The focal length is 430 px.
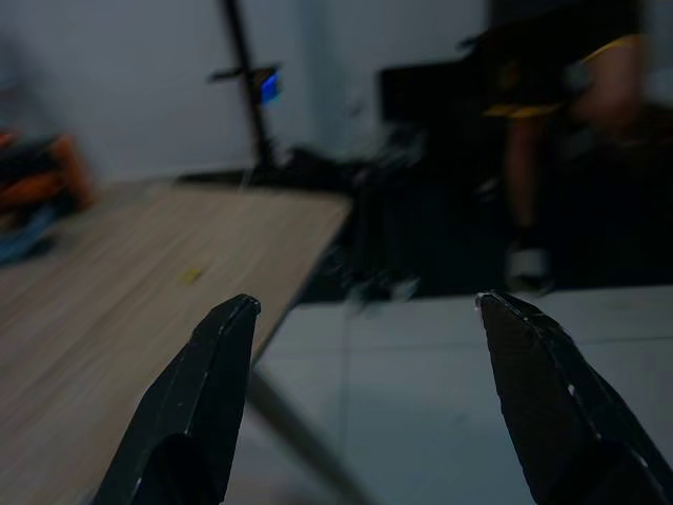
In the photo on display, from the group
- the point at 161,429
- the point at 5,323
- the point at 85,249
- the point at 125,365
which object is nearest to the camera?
the point at 161,429

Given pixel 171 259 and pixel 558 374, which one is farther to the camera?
pixel 171 259

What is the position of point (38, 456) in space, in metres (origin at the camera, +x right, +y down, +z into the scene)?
(-0.181, 0.122, 0.256)

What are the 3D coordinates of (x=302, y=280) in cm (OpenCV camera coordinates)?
(-3.1, 2.3, 34.5)

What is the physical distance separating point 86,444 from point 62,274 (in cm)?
22.1

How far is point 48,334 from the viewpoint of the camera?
34.7 centimetres

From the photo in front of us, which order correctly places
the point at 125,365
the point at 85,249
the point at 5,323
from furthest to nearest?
the point at 85,249 > the point at 5,323 > the point at 125,365

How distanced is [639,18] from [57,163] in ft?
3.59

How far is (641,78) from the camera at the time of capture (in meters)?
0.87

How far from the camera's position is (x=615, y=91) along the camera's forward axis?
0.86 metres

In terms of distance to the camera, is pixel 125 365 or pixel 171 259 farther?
pixel 171 259

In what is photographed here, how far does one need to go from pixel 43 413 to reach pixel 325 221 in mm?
260

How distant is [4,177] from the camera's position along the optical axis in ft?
1.51

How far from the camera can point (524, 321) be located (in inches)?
3.54

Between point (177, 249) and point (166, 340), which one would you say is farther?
point (177, 249)

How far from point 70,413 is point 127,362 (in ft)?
0.15

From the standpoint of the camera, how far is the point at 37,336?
13.69 inches

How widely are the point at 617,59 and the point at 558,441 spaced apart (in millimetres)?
1044

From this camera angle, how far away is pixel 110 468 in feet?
0.20

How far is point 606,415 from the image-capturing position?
0.07 meters

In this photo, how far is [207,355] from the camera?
8.0 cm

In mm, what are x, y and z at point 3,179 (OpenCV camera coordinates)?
(-364, -78, 461)

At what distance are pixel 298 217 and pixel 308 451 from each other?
0.32 metres
